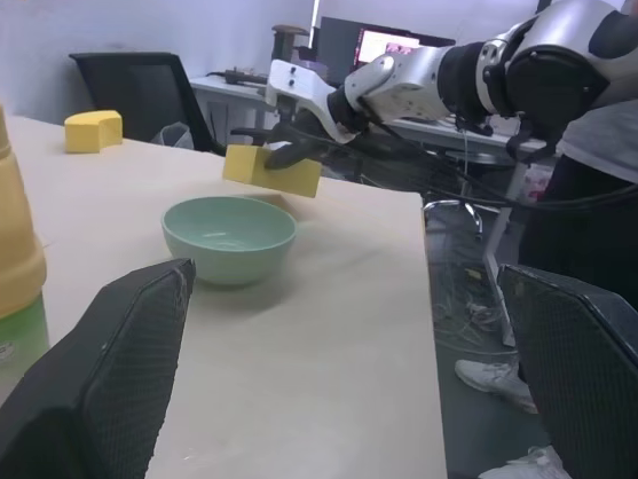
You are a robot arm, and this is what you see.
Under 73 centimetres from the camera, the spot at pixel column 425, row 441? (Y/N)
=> Y
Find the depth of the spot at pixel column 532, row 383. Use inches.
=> 3.4 inches
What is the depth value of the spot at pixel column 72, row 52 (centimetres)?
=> 100.1 centimetres
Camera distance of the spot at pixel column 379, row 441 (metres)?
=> 0.290 metres
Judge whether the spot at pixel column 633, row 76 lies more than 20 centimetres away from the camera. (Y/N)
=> Y
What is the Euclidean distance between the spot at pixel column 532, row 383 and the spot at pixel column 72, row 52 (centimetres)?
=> 117.5 centimetres
